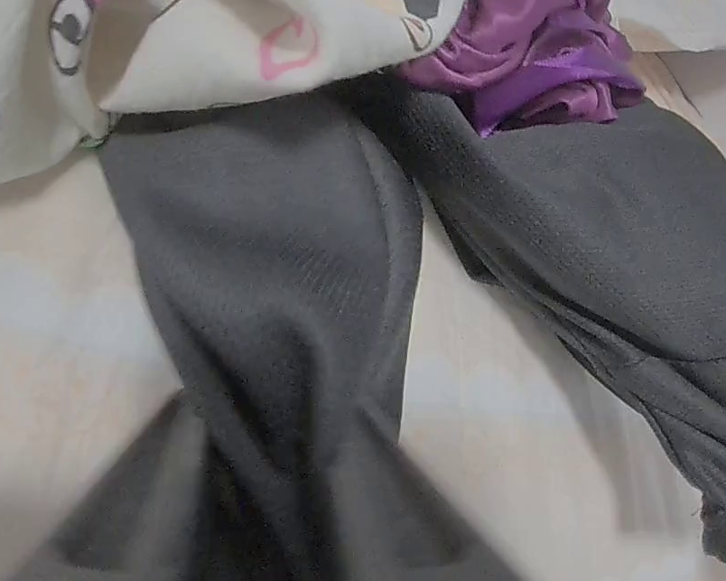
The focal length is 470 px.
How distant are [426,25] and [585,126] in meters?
0.07

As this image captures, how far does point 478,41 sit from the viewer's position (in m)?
0.12

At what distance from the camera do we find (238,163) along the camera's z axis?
0.10 m

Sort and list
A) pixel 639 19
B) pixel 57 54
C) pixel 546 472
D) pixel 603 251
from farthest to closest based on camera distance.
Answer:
pixel 639 19, pixel 546 472, pixel 603 251, pixel 57 54

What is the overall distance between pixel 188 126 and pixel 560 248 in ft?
0.36

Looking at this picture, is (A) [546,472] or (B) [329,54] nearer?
(B) [329,54]

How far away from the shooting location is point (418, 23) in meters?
0.10

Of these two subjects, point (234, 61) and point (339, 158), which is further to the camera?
point (339, 158)

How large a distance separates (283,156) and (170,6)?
4.1 centimetres

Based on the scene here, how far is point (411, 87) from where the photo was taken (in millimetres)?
129

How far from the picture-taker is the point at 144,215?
0.09m

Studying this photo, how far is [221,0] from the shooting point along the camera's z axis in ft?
0.25

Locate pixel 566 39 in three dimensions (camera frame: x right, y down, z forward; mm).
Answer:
(70, -76, 135)

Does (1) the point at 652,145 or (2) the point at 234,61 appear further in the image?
(1) the point at 652,145

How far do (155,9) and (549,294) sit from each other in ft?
0.46

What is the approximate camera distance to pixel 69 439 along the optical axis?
81 mm

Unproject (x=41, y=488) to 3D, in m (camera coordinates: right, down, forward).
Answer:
(-0.057, 0.041, 0.075)

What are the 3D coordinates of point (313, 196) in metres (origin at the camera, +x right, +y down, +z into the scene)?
(-0.011, -0.020, 0.102)

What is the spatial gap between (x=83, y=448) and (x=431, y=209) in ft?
0.43

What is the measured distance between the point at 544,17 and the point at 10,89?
0.14m

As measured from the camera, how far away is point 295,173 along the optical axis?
0.332 ft

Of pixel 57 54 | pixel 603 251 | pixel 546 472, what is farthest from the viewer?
pixel 546 472

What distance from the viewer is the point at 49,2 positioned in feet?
0.20
